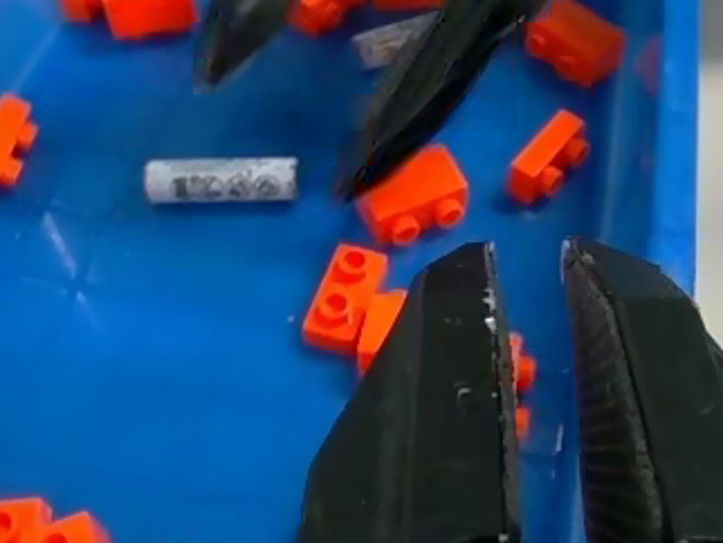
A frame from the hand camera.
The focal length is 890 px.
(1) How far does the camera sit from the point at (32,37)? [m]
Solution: The camera is 0.313m from the point at (32,37).
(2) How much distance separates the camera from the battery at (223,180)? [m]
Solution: It's 0.271m away.
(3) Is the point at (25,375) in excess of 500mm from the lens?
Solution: No
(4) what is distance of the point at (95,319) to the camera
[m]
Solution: Roughly 0.259m.
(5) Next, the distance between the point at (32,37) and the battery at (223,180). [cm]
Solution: About 9.9cm apart.
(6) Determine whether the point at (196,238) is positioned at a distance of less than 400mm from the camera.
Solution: Yes
